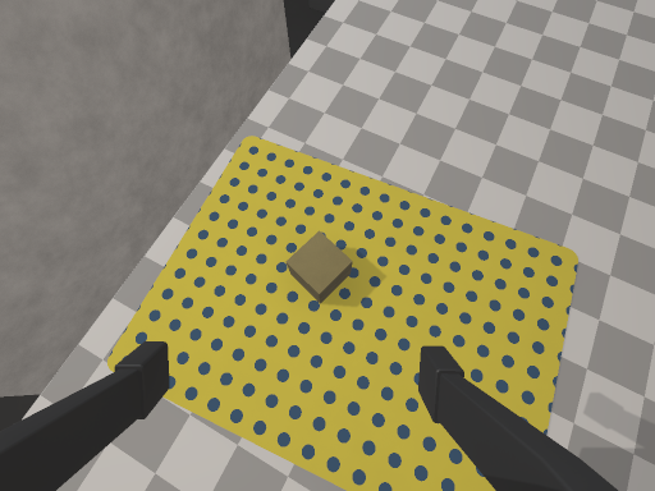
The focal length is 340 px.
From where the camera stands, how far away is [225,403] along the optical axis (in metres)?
0.338

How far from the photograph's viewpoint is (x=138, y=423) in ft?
1.099

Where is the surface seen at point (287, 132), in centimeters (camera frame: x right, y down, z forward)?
(-5.3, -15.0, 45.6)

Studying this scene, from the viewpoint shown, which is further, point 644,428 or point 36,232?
point 36,232

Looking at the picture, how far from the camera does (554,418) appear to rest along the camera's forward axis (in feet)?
1.091

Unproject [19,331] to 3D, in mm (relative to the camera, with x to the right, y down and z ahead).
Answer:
(-594, 167, 664)

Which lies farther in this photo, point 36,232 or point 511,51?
point 36,232

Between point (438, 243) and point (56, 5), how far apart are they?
0.618 meters

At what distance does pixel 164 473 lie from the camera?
1.050ft

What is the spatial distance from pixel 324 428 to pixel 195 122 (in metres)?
0.781

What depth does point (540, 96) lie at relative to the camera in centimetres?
47.2

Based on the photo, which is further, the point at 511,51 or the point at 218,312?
the point at 511,51

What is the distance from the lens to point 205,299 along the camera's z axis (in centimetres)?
37.5

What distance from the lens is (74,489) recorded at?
0.317 m

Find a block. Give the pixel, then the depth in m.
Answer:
[320,266], 0.338 m

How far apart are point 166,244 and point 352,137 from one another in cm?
26.6

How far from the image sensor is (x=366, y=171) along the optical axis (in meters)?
0.433

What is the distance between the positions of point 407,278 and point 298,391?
0.165 m
